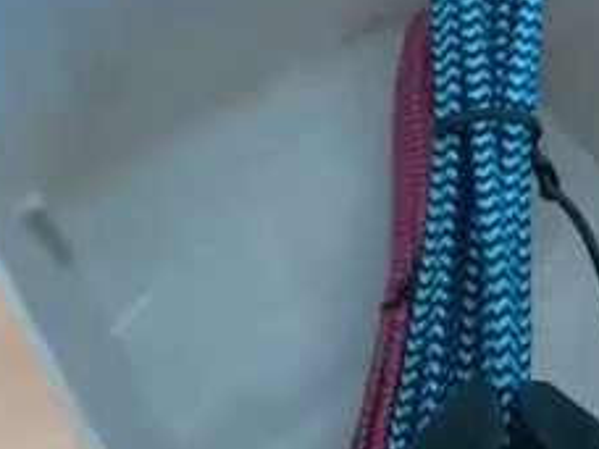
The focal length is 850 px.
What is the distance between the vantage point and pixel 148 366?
0.630 feet

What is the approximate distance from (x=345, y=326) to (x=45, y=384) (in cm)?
6.6

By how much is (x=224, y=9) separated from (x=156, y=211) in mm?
50

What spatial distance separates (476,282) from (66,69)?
0.391ft

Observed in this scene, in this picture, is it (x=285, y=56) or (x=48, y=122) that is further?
(x=285, y=56)

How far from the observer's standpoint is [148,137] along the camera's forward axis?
218 mm

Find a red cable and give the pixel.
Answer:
[405,248]

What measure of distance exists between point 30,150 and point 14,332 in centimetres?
4.1

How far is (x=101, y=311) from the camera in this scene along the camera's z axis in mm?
199

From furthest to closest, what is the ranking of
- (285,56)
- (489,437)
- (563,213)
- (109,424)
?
(285,56)
(563,213)
(109,424)
(489,437)

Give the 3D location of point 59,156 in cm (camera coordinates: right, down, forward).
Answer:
(-5.4, -1.5, 20.6)

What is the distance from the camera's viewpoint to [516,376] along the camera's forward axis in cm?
10.5

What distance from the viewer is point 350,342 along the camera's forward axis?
0.630 feet

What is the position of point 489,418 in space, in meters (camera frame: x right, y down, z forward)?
(0.021, 0.021, 0.090)

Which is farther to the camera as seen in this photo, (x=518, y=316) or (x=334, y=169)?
(x=334, y=169)

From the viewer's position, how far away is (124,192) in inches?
8.42

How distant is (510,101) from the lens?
0.114 metres

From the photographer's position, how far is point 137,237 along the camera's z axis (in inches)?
8.19
